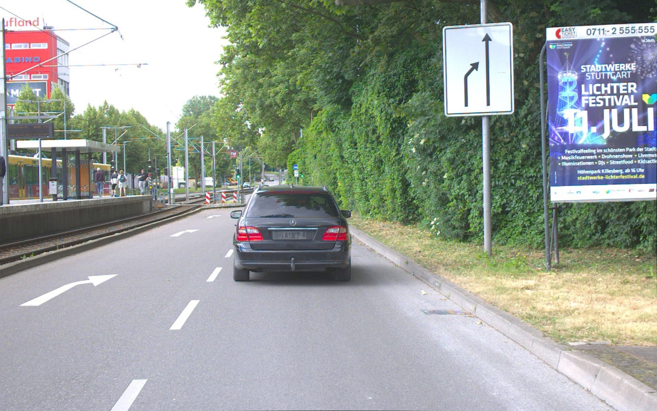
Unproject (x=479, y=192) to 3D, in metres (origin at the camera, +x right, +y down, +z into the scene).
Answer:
(3.12, -0.18, 23.94)

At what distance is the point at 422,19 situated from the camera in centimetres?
2923

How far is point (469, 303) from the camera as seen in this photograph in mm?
14442

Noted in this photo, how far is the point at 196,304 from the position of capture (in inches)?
572

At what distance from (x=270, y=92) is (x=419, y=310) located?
58940mm

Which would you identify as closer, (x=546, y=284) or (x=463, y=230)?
(x=546, y=284)

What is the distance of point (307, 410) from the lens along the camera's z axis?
25.7 feet

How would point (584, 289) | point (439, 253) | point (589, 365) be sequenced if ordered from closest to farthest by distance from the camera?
point (589, 365)
point (584, 289)
point (439, 253)

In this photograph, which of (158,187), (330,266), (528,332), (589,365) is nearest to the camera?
(589,365)

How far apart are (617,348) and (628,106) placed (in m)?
8.81

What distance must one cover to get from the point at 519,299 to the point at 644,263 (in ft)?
20.3

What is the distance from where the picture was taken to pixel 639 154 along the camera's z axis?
57.9 feet

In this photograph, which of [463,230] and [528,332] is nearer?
[528,332]

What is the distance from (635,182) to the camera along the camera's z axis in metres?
17.7

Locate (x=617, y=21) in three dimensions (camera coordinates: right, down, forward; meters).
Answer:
(5.08, -3.12, 20.45)

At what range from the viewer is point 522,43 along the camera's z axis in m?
20.8

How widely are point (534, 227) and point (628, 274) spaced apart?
658 cm

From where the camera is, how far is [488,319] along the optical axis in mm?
12987

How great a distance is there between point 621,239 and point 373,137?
1537 cm

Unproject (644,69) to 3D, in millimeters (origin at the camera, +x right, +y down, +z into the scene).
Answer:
(4776, -1960, 17594)

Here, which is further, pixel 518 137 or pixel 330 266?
pixel 518 137

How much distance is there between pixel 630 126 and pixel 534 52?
5.43 meters

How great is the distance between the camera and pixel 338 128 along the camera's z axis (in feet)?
166
